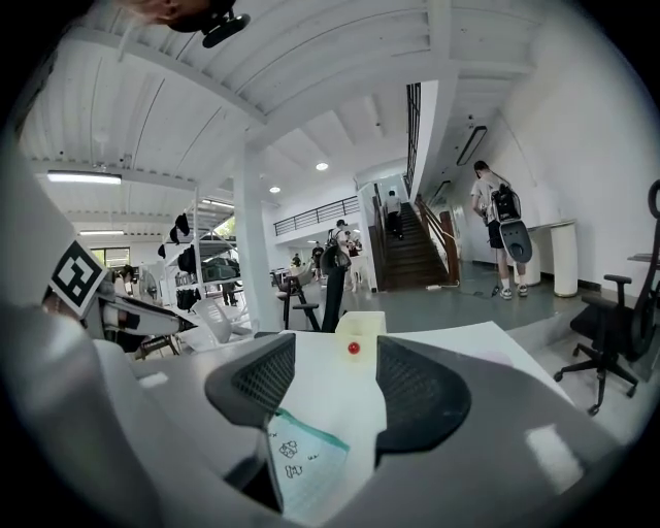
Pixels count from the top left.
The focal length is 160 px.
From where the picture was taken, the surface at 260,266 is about 1.60 m away.
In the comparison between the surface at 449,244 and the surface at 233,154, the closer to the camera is the surface at 233,154.
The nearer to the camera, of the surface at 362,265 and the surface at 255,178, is the surface at 255,178.
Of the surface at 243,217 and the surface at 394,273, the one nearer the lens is the surface at 243,217.
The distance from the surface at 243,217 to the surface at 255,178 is 0.55 m.
